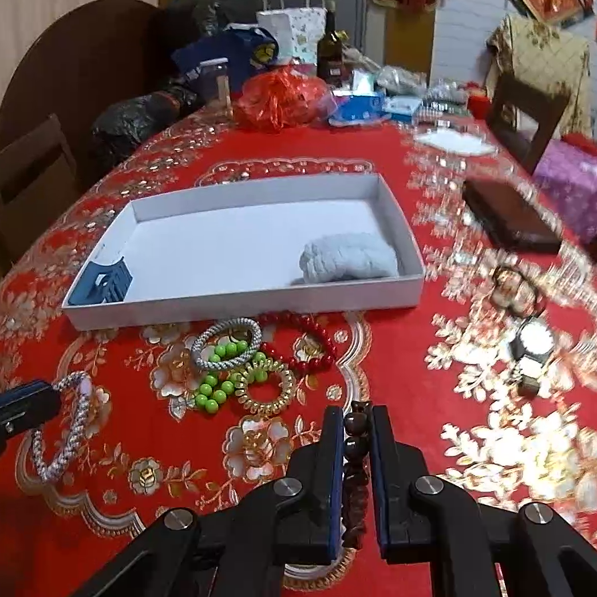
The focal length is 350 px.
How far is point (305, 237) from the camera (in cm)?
37.3
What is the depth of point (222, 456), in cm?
21.0
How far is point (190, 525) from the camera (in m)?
0.063
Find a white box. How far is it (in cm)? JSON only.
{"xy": [216, 250], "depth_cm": 35.9}
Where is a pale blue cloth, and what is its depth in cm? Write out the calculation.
Position in the image: (339, 255)
Edges: (299, 260), (395, 253)
Size in pixels = √((395 - 299)² + (260 - 253)²) = 96 px
Physical size ≈ 8.0 cm
Depth = focal length · physical size / size in pixels = 350 · 8.0 / 96 = 29.2 cm
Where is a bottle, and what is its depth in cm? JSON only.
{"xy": [330, 48], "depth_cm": 77.7}
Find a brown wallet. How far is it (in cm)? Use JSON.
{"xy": [511, 221], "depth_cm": 38.5}
